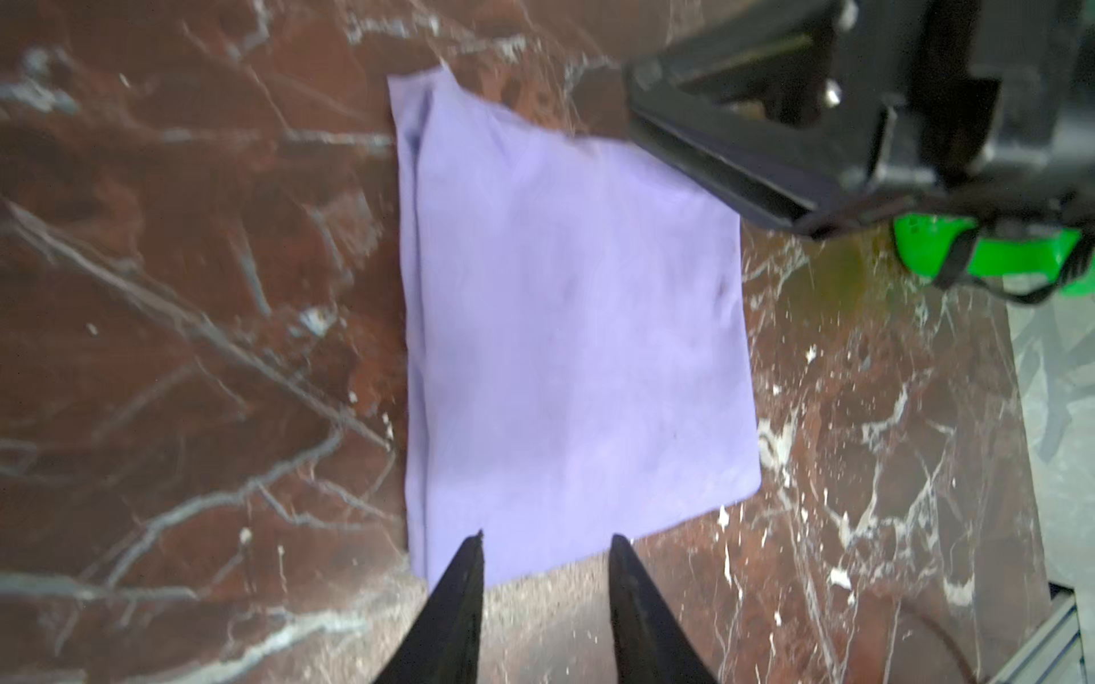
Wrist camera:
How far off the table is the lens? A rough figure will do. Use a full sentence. The camera is 182 mm above the table.
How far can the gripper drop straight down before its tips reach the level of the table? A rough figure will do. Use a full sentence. The fingertips are 92 mm off the table.
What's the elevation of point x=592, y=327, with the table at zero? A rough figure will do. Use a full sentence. Point x=592, y=327 is 25 mm above the table.
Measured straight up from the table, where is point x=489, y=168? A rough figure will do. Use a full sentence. Point x=489, y=168 is 21 mm above the table.
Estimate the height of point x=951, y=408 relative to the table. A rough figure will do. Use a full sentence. Point x=951, y=408 is 0 mm above the table.
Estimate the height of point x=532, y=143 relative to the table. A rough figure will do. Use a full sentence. Relative to the table, the height of point x=532, y=143 is 22 mm.
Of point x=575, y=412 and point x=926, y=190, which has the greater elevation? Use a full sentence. Of point x=575, y=412 and point x=926, y=190, point x=926, y=190 is higher.
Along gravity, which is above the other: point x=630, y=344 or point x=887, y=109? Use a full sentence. The one that's higher is point x=887, y=109.
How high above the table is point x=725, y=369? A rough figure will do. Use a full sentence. Point x=725, y=369 is 17 mm above the table.
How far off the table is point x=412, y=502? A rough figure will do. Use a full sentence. Measured up from the table, point x=412, y=502 is at 0 mm.
